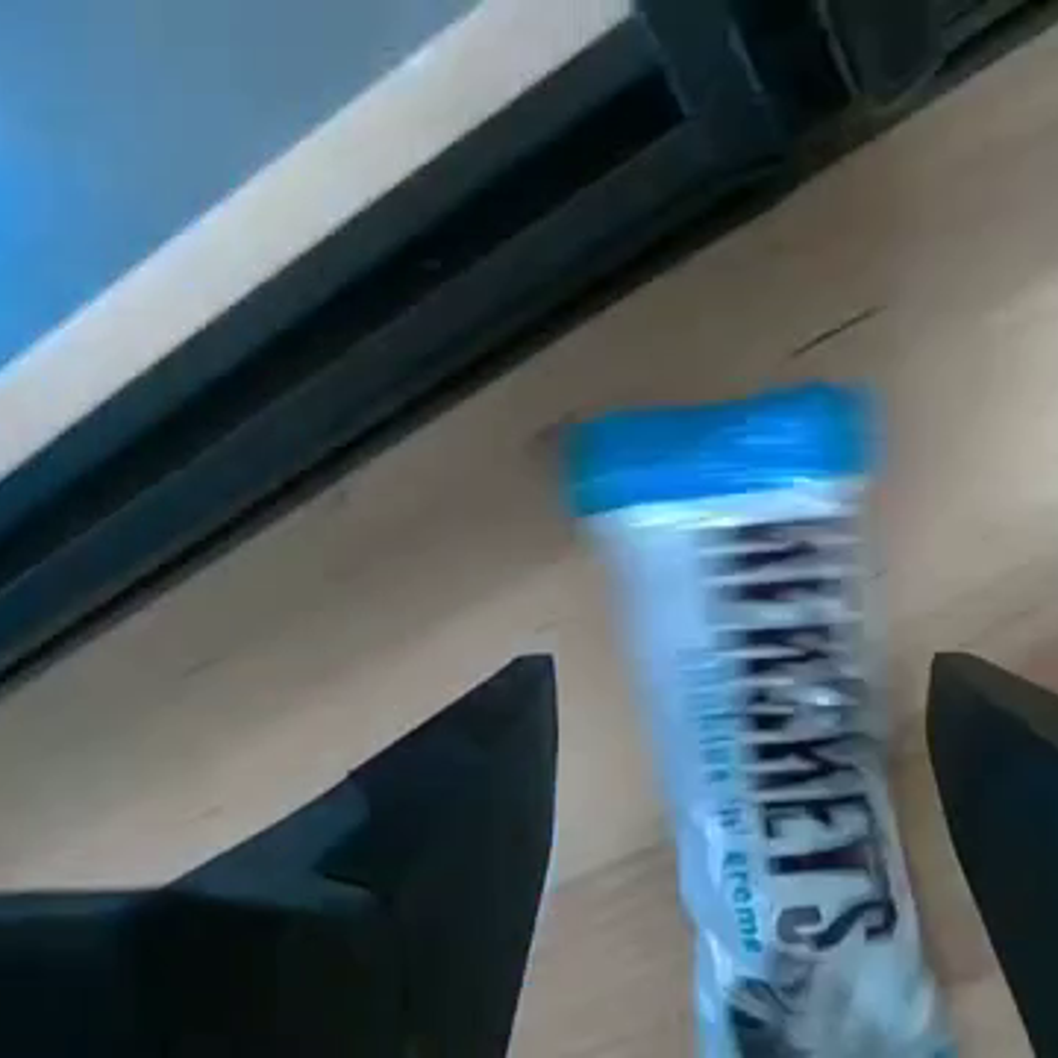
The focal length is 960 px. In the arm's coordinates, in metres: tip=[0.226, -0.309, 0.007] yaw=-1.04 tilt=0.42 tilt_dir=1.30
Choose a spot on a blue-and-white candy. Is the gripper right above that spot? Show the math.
Blue-and-white candy: pixel (747, 739)
Where the gripper would land: (766, 692)
Offset right in the picture ≈ -0.002 m
Offset up in the picture ≈ -0.006 m
Picture right, in the arm's axes = (cos(yaw), sin(yaw)) = (cos(-1.04), sin(-1.04)) = (0.506, -0.862)
Picture up, in the arm's axes = (-sin(yaw), cos(yaw)) = (0.862, 0.506)
Move = offset right × picture right + offset up × picture up = -0.002 × (0.506, -0.862) + (-0.006) × (0.862, 0.506) = (-0.006, -0.001) m
Goal = tip + move = (0.226, -0.309) + (-0.006, -0.001) = (0.220, -0.310) m
Distance to move = √((-0.006)² + (-0.001)²) = 0.006 m
Lined up (within 0.02 m)? 0.006 < 0.02, so yes
